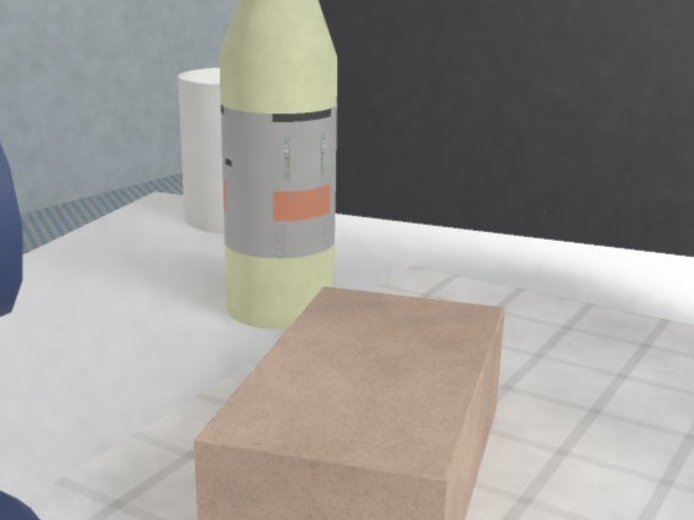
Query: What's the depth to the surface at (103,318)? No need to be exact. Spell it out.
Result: Fifty-three centimetres.
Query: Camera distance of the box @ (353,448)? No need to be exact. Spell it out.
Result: Thirty centimetres.
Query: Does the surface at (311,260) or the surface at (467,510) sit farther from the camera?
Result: The surface at (311,260).
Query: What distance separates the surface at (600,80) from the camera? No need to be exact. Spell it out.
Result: Eighty-four centimetres.
